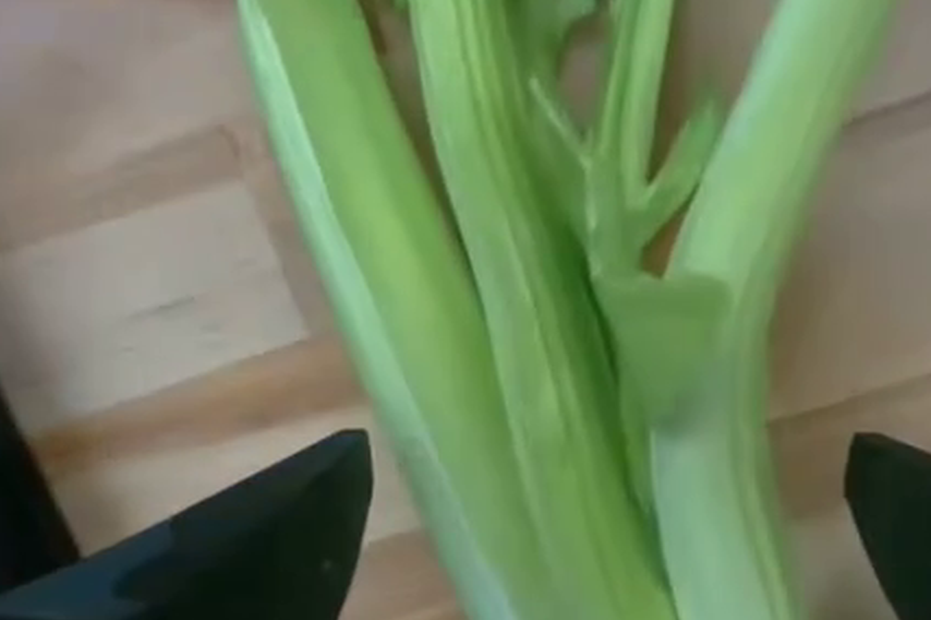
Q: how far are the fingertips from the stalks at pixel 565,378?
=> Around 0.017 m to the stalks at pixel 565,378.
